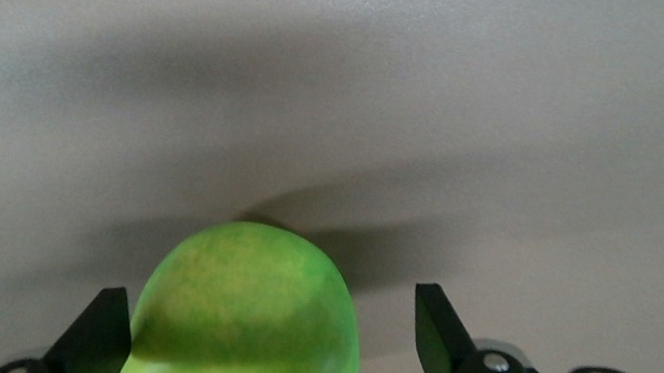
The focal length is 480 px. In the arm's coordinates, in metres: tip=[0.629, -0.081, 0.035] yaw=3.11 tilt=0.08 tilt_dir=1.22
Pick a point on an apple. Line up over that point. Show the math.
Apple: at (238, 323)
Where the gripper would land: (274, 294)
Gap right in the image ≈ -0.010 m
Gap up in the image ≈ 0.002 m
Image right, in the arm's axes = (cos(yaw), sin(yaw)) = (cos(3.11), sin(3.11)) = (-1.000, 0.032)
Image up, in the arm's axes = (-sin(yaw), cos(yaw)) = (-0.032, -1.000)
Move = gap right * image right + gap up * image up = -0.010 * (-1.000, 0.032) + 0.002 * (-0.032, -1.000) = (0.010, -0.002) m
Target = tip + move = (0.629, -0.081) + (0.010, -0.002) = (0.639, -0.083) m
Distance to move = sqrt(0.010^2 + (-0.002)^2) = 0.010 m
Lined up before the move (within 0.02 m)? 0.010 < 0.02, so yes
